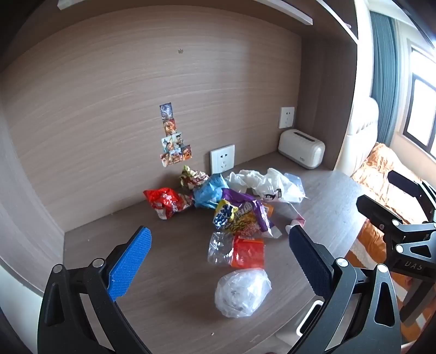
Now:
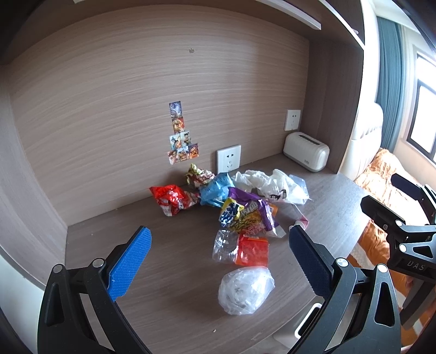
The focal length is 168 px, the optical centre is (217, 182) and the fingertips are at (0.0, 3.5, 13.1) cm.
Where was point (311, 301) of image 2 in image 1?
[310, 300]
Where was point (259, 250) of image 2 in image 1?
[255, 251]
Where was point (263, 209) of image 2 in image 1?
[258, 209]
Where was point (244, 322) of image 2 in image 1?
[242, 325]
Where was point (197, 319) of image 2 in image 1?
[195, 323]
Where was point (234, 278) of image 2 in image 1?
[230, 281]
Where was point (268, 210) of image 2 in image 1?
[263, 211]
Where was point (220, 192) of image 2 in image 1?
[213, 194]
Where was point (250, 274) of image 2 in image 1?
[246, 277]
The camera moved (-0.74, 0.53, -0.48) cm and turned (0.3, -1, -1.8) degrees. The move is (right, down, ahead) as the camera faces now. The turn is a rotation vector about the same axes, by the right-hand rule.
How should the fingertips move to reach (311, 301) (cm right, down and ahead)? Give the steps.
Same point in image 1: (310, 300)
Lens distortion: too large to triangulate
Estimated depth ≈ 21.6 cm
Right of the camera ≈ 17.3 cm
Down from the camera ≈ 22.1 cm
Offset = (right, down, depth) − fingertips = (17.3, 22.1, 21.6) − (0.0, 3.5, 13.1) = (17.3, 18.6, 8.5) cm
Is that point where the fingertips would close? no
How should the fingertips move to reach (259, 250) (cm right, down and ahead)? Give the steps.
Same point in image 1: (255, 251)
Lens distortion: small
Corrected for the turn = (255, 251) rotated by (-0.3, 1, 1.8) degrees = (256, 254)
Shift in y = 254 − 250 = 4 px, too small to triangulate
Estimated depth ≈ 27.5 cm
Right of the camera ≈ 7.4 cm
Down from the camera ≈ 12.0 cm
Offset = (right, down, depth) − fingertips = (7.4, 12.0, 27.5) − (0.0, 3.5, 13.1) = (7.4, 8.5, 14.4) cm
Is that point where the fingertips would close? no
